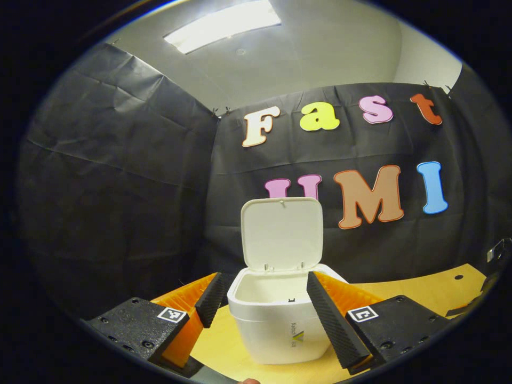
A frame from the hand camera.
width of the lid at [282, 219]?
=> 18.2 centimetres
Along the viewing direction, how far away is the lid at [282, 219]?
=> Maybe 35.9 centimetres.
